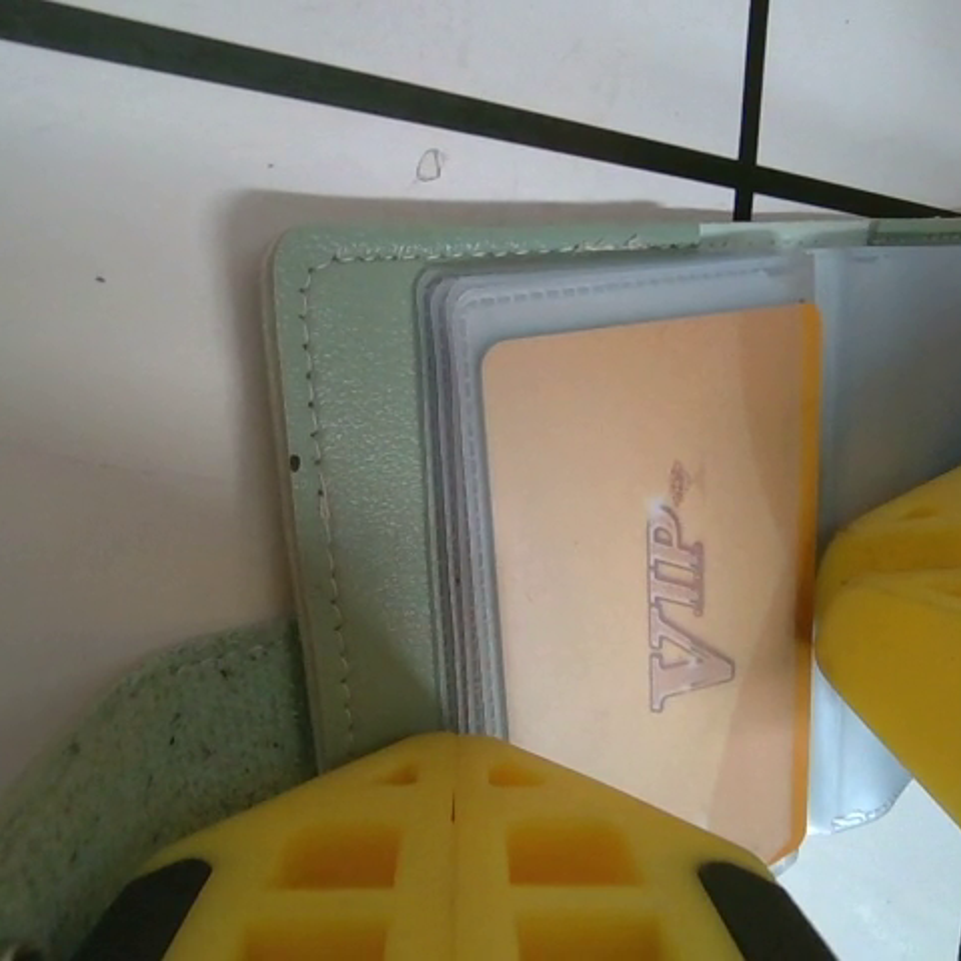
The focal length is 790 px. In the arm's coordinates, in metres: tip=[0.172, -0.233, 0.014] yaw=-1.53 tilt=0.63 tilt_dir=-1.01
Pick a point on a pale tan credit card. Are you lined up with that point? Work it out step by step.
Pale tan credit card: pixel (653, 449)
Where the gripper would land if it went straight down: (427, 751)
Error right in the picture ≈ 0.028 m
Error up in the picture ≈ 0.038 m
Picture right, in the arm's axes = (cos(yaw), sin(yaw)) = (cos(-1.53), sin(-1.53)) = (0.041, -0.999)
Picture up, in the arm's axes = (-sin(yaw), cos(yaw)) = (0.999, 0.041)
Move = error right × picture right + error up × picture up = 0.028 × (0.041, -0.999) + 0.038 × (0.999, 0.041) = (0.039, -0.026) m
Goal = tip + move = (0.172, -0.233) + (0.039, -0.026) = (0.211, -0.259) m
Length of the move = √(0.039² + (-0.026)²) = 0.047 m
Lined up (within 0.02 m)? 0.047 ≥ 0.02, so no
